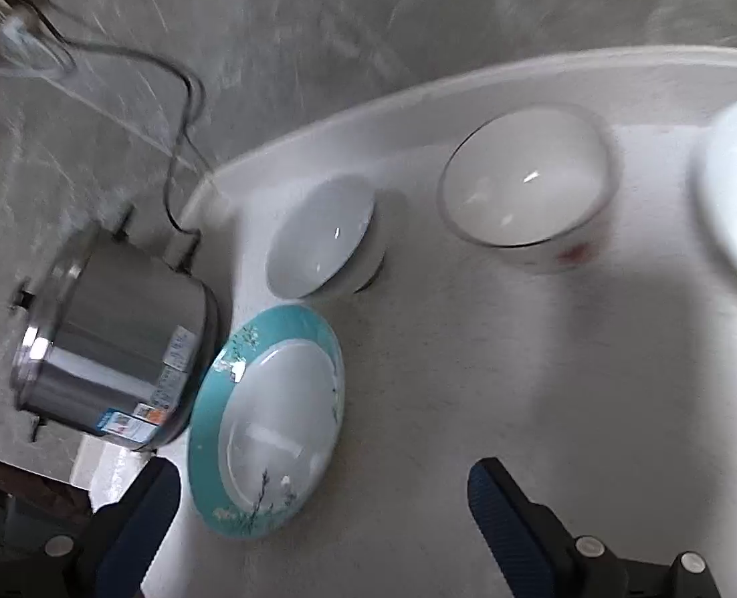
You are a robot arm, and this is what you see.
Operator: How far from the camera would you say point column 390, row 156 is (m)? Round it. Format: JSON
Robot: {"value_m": 0.44}
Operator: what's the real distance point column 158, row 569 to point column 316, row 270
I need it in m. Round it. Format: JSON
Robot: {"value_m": 0.38}
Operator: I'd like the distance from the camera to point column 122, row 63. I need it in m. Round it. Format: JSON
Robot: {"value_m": 0.40}
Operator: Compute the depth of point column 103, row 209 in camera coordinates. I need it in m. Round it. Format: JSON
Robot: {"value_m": 0.55}
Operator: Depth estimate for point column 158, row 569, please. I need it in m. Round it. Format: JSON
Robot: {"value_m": 0.34}
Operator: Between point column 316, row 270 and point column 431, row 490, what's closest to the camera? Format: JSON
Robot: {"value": "point column 431, row 490"}
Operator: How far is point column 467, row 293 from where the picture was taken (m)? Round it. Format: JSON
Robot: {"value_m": 0.29}
